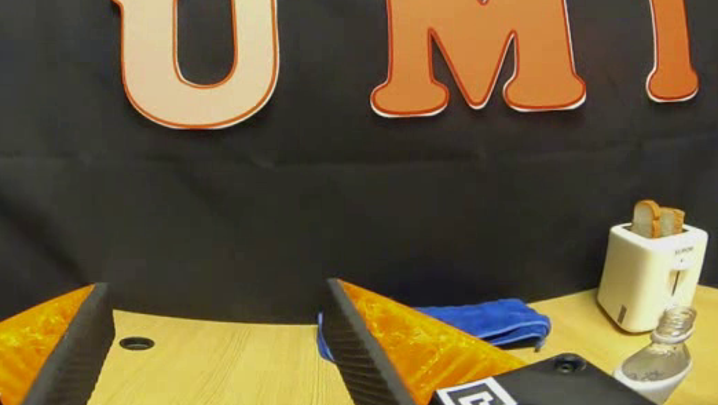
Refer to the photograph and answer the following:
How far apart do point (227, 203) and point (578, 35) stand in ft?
2.207

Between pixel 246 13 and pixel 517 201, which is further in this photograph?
pixel 517 201

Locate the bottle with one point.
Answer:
(659, 354)

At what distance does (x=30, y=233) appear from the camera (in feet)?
2.048

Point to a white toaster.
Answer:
[649, 272]

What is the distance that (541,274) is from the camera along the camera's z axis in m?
0.714

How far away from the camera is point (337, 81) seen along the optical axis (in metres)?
0.654

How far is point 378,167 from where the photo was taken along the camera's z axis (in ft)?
2.260

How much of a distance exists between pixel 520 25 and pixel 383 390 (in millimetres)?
681

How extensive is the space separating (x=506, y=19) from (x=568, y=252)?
0.439 meters

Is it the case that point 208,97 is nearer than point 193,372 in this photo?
No

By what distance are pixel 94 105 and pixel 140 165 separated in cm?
14.4

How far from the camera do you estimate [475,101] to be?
0.657 metres

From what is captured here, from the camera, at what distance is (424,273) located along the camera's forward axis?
73.3 cm

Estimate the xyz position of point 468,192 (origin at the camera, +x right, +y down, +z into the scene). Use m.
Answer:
(0.178, -0.011, 0.701)

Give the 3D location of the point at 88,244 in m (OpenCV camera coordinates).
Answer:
(-0.462, 0.106, 0.672)

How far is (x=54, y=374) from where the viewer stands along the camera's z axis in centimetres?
8.0

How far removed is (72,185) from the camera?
2.083ft
